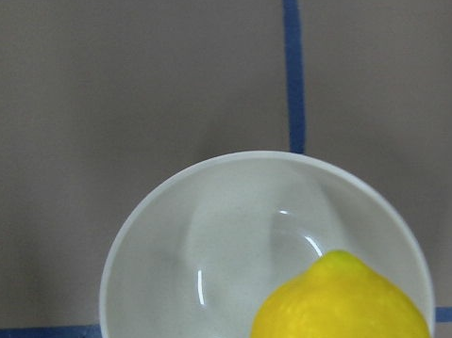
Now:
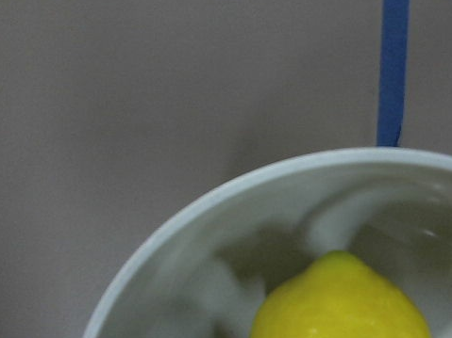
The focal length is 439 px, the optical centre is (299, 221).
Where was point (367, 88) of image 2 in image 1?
[280, 112]
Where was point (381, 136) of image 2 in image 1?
[292, 142]
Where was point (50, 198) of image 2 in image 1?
[78, 195]
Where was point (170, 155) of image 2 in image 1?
[155, 163]
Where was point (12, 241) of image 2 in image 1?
[55, 225]
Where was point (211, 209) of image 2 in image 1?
[172, 189]
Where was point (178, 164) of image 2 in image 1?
[161, 168]
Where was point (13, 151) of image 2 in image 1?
[53, 166]
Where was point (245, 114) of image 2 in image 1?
[202, 133]
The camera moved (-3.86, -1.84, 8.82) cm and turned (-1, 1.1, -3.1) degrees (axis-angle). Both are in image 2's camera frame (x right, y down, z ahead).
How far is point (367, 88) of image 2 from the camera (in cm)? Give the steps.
Same point in image 1: (280, 112)
Lens distortion: small
Corrected for the turn = (280, 112) rotated by (1, -1.1, 3.1) degrees = (278, 103)
Parallax in x = 278 - 367 = -89 px
Pixels from centre = 278 - 299 = -21 px
Depth = (focal length * move right - pixels from centre * move ahead) / parallax = (439 * (-3.86) - (-21) * 8.82) / (-89) = (-1694.54 - (-185.22)) / (-89) = -1509.32 / (-89) = 17.0 cm
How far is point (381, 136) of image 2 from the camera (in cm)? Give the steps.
Same point in image 1: (292, 142)
Lens distortion: small
Corrected for the turn = (292, 142) rotated by (1, -1.1, 3.1) degrees = (288, 134)
Parallax in x = 288 - 381 = -93 px
Pixels from centre = 288 - 299 = -11 px
Depth = (focal length * move right - pixels from centre * move ahead) / parallax = (439 * (-3.86) - (-11) * 8.82) / (-93) = (-1694.54 - (-97.02)) / (-93) = -1597.52 / (-93) = 17.2 cm
